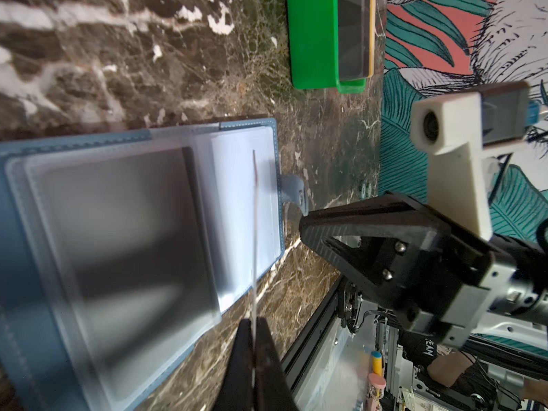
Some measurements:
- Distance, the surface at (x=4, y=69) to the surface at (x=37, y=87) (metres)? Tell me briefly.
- The surface at (x=4, y=69) and the surface at (x=37, y=87) sit about 0.007 metres from each other.
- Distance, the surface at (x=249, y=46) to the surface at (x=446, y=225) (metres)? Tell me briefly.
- The surface at (x=249, y=46) and the surface at (x=446, y=225) sit about 0.165 metres from each other.
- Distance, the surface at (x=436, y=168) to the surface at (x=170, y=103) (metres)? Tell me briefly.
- The surface at (x=436, y=168) and the surface at (x=170, y=103) sit about 0.179 metres from each other.
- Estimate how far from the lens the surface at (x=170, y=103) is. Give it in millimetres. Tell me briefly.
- The surface at (x=170, y=103) sits 101 millimetres from the camera.
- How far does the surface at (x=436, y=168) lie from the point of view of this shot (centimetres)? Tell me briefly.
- In camera coordinates, the surface at (x=436, y=168) has a depth of 17.5 centimetres.
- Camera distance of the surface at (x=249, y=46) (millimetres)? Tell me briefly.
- The surface at (x=249, y=46) lies at roughly 144 millimetres from the camera.
